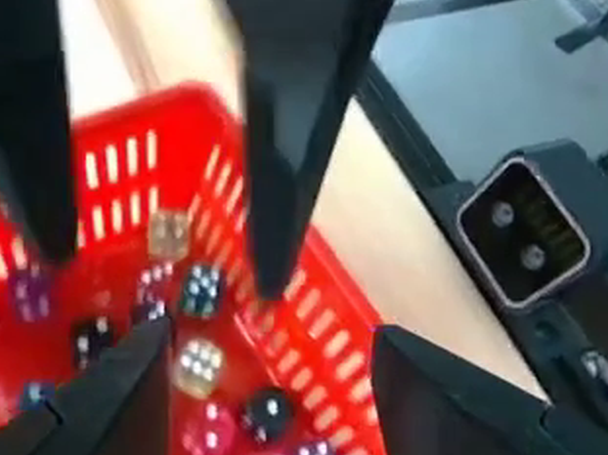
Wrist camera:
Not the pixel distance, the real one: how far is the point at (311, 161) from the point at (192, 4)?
0.22 meters
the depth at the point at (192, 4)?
0.31 meters
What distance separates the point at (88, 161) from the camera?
0.19 meters
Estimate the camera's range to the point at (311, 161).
0.11 meters
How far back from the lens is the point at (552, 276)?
0.22 meters
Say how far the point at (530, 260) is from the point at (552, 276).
0.01 meters
